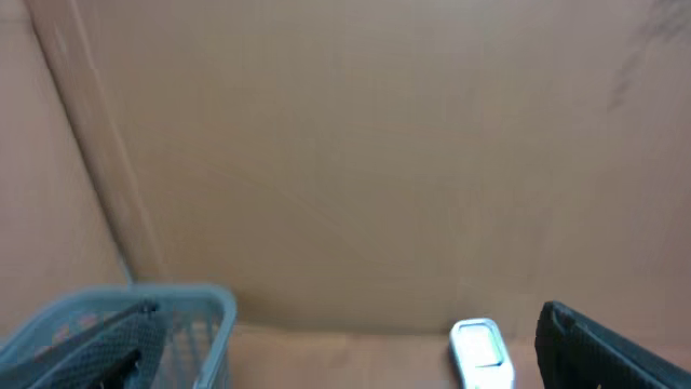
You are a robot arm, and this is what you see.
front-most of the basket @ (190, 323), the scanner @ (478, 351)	The basket.
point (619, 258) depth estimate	66.6 cm.
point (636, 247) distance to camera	65.2 cm.
